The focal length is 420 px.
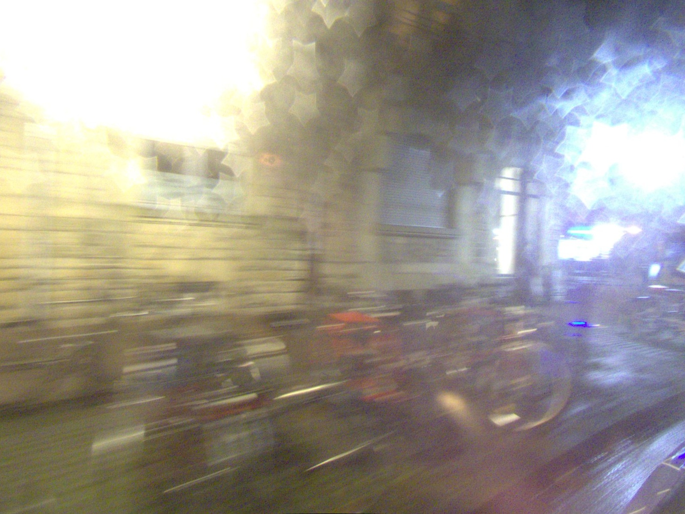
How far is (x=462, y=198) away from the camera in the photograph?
1004 cm

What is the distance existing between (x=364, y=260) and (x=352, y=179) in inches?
62.7

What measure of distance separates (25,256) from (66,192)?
0.95 meters

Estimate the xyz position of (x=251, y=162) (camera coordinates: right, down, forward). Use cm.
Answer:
(-159, -158, 739)

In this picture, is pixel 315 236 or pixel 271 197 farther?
pixel 315 236

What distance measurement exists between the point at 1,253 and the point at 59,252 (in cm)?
61

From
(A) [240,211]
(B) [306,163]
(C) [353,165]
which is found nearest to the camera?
(A) [240,211]

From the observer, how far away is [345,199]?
8508 mm

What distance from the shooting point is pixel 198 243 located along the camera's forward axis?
264 inches

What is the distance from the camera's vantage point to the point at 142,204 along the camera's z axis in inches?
255

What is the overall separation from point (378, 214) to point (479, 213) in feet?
9.50

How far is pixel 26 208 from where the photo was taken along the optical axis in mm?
5450

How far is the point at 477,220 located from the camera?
10.2 meters

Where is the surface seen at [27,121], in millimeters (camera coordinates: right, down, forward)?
(-4093, -1687, 5424)

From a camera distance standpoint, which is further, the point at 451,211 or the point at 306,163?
the point at 451,211

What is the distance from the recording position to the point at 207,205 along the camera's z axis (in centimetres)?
706

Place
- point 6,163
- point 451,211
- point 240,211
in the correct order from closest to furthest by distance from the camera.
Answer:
point 6,163
point 240,211
point 451,211

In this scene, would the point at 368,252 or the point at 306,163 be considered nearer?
the point at 306,163

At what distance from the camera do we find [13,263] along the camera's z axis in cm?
535

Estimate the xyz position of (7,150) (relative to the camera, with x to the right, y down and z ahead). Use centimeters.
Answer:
(-425, -131, 529)

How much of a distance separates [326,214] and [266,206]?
1.35 metres

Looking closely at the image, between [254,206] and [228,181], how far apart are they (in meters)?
0.61

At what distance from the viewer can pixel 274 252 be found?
751 cm
